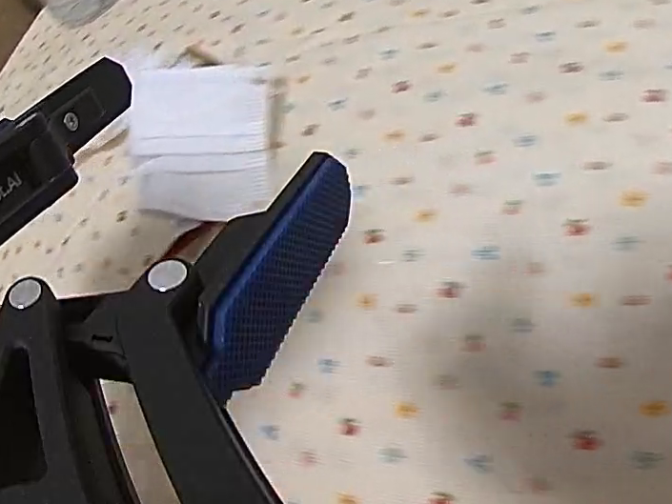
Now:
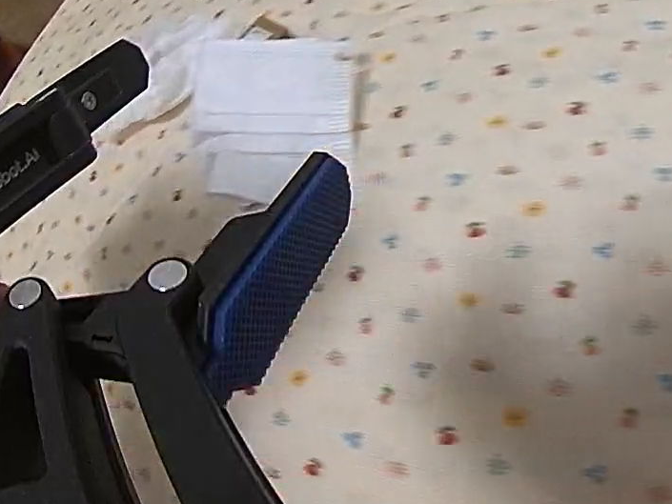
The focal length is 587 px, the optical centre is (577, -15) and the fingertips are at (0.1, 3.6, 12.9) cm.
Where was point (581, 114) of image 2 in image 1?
[472, 125]
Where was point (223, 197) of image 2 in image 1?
[158, 215]
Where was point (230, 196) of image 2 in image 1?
[164, 214]
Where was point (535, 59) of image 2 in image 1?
[431, 75]
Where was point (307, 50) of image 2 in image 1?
[230, 76]
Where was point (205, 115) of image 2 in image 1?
[141, 140]
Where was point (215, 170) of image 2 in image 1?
[150, 190]
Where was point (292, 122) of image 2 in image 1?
[216, 143]
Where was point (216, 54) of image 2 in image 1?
[152, 83]
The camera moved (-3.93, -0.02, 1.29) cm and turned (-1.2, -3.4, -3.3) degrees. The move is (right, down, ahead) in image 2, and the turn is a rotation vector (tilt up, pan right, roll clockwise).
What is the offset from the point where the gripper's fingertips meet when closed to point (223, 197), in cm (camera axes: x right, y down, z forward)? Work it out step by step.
Match in image 1: (158, 215)
Lens distortion: too large to triangulate
Depth ≈ 24.7 cm
Right of the camera ≈ -18.2 cm
Down from the camera ≈ 10.9 cm
Offset = (right, down, depth) − fingertips = (-18.2, 10.9, 24.7) − (0.1, 3.6, 12.9) = (-18.3, 7.3, 11.8) cm
Between the fingers? no
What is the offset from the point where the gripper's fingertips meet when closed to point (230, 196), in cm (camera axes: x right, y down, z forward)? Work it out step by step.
Match in image 1: (164, 214)
Lens distortion: too large to triangulate
Depth ≈ 22.8 cm
Right of the camera ≈ -16.4 cm
Down from the camera ≈ 9.9 cm
Offset = (right, down, depth) − fingertips = (-16.4, 9.9, 22.8) − (0.1, 3.6, 12.9) = (-16.5, 6.3, 9.9) cm
Between the fingers? no
